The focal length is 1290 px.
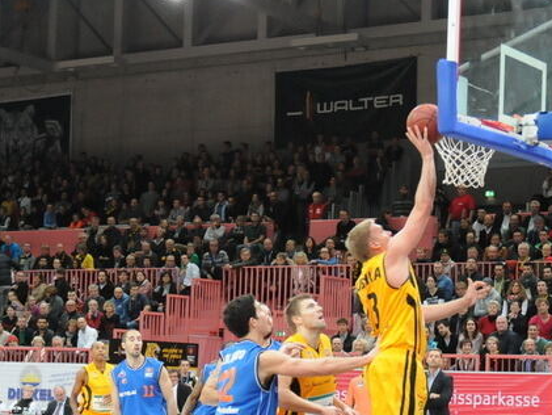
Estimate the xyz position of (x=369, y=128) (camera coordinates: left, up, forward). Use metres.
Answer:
(-2.24, 1.90, 31.10)

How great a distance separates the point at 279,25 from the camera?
32763mm

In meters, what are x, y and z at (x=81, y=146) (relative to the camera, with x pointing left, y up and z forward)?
(5.45, 1.70, 36.96)

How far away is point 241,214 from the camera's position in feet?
97.1

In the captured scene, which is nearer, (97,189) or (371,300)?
(371,300)

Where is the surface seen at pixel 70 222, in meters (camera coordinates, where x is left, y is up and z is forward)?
(5.25, -0.40, 33.45)

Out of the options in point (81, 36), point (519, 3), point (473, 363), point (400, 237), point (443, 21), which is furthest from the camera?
point (81, 36)

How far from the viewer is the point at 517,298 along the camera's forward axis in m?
20.5

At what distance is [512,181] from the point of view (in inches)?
1153

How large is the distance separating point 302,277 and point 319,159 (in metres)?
6.54

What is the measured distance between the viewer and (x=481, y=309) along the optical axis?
826 inches

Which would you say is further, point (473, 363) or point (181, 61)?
point (181, 61)

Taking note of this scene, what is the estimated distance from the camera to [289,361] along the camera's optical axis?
6953 mm

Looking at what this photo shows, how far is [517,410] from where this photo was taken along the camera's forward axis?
1835cm

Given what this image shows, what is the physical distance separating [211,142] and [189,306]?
9.51m

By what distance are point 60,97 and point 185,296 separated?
42.7ft

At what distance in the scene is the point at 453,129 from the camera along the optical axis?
962 cm

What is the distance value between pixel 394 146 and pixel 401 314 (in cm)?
2214

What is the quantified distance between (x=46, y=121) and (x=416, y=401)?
30585 mm

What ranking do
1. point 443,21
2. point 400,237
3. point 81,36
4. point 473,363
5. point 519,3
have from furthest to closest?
1. point 81,36
2. point 443,21
3. point 473,363
4. point 519,3
5. point 400,237

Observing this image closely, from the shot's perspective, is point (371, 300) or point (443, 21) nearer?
point (371, 300)

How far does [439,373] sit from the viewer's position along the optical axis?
16038 mm

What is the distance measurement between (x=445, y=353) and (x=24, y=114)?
21.0m
